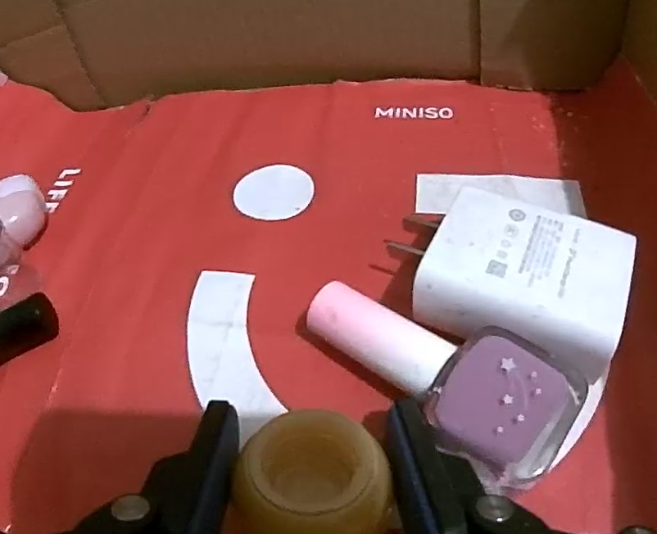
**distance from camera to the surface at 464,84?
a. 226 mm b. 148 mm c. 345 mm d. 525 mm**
a.

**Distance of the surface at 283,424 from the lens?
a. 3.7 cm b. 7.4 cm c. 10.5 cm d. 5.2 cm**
c.

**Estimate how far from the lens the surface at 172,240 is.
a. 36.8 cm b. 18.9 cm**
b.

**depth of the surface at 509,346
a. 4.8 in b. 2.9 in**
a.

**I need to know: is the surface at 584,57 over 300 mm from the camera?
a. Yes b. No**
b.

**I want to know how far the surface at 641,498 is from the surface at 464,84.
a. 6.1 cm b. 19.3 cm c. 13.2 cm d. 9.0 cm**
b.

